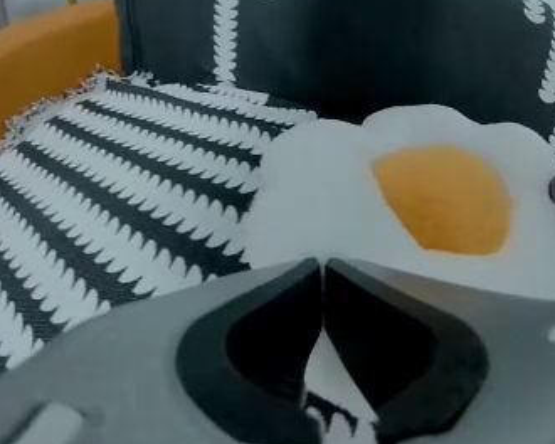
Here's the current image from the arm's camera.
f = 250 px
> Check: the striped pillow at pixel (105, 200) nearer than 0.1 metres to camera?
Nope
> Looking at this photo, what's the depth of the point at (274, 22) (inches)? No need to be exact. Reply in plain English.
The range from the camera to the point at (274, 22) is 12 inches.
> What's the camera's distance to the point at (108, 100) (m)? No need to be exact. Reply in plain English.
From the viewpoint of this photo, the point at (108, 100) is 0.36 metres away.
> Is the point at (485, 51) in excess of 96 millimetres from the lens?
Yep
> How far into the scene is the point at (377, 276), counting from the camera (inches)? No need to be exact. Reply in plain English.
The camera is separated from the point at (377, 276) by 4 inches.
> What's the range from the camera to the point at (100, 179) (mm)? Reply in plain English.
In this image, the depth of the point at (100, 179) is roughly 270 millimetres.
